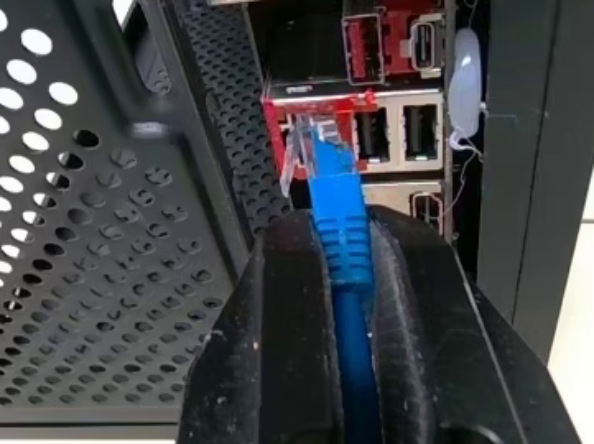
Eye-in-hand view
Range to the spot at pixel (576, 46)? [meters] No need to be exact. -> 0.09 m.
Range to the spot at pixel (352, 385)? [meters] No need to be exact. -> 0.08 m.
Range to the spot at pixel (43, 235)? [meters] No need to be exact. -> 0.14 m.
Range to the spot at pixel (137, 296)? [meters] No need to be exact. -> 0.16 m.
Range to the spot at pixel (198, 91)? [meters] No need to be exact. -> 0.11 m.
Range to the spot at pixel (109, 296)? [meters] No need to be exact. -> 0.16 m.
